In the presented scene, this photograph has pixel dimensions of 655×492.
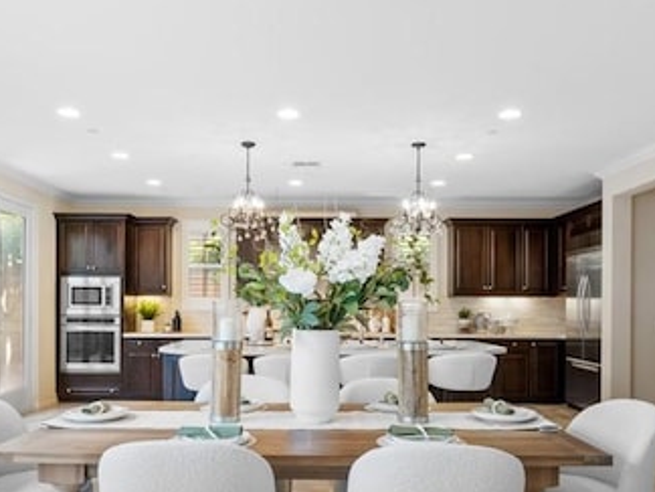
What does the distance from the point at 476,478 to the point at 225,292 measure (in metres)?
7.03

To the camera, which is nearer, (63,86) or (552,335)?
(63,86)

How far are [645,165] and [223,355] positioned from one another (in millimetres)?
4978

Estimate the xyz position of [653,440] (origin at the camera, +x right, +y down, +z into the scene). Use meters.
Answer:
(1.15, 0.69, 2.21)

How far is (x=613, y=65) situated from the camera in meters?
3.83

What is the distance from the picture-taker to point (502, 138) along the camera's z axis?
5.45 metres

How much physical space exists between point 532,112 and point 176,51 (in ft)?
8.52

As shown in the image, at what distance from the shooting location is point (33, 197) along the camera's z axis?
7329 mm

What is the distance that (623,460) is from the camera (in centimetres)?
228

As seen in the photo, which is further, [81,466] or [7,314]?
[7,314]

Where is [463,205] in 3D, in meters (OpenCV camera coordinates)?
(1.80, -0.51, 8.47)

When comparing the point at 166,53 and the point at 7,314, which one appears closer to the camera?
the point at 166,53

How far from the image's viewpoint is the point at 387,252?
8.10 meters

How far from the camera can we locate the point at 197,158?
621cm

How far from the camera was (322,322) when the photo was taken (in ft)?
7.87

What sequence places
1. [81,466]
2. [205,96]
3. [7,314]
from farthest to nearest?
[7,314], [205,96], [81,466]

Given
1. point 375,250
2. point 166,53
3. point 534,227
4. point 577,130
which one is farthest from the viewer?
point 534,227

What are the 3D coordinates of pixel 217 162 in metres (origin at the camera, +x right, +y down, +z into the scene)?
(-1.11, -0.81, 6.36)

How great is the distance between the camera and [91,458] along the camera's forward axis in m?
1.93

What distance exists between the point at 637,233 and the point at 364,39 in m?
4.36

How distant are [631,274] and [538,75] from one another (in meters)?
3.34

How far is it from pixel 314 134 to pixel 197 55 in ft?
5.89

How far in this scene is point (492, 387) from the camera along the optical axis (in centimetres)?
765
